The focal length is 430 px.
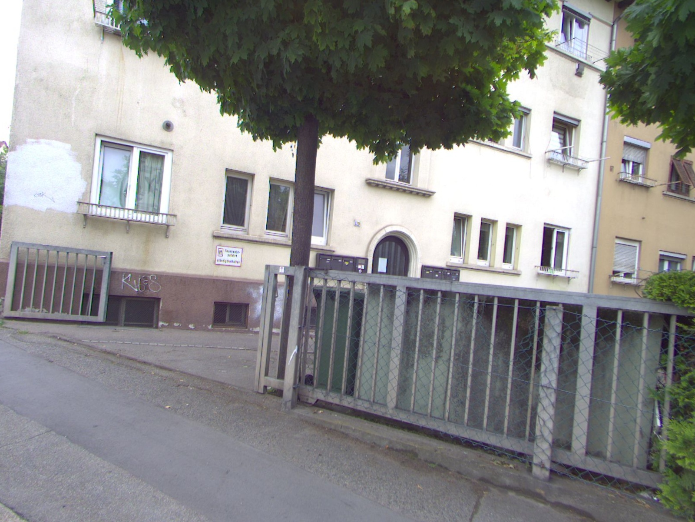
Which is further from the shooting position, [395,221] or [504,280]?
[504,280]

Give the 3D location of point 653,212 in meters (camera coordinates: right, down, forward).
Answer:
(9.52, -1.45, 13.90)

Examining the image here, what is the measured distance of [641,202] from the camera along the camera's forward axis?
44.8 ft

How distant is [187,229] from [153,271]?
0.93 metres

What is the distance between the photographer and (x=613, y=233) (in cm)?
1318

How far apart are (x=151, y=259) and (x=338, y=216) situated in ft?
12.3

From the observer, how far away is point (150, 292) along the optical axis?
7187 mm

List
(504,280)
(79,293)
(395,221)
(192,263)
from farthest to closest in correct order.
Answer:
(504,280) > (395,221) > (192,263) > (79,293)

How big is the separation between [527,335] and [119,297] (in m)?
6.55

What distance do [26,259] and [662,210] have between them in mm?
16792

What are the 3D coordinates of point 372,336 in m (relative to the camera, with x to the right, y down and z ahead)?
(0.21, 0.62, 3.70)

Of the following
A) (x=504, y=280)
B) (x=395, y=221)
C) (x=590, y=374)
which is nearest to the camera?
(x=590, y=374)

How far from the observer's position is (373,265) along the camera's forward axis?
945 cm

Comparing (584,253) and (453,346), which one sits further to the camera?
(584,253)

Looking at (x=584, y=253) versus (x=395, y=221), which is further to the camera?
(x=584, y=253)

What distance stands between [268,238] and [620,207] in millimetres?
10927

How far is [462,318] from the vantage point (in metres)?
3.37

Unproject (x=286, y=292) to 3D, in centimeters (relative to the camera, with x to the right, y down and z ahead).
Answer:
(-57, 29, 401)

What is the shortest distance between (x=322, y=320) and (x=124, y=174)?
5.40 m

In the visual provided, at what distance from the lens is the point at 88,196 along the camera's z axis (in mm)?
6844

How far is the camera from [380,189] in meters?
9.40

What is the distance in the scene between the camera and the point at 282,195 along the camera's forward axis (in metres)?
9.17

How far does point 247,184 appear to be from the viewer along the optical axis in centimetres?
818
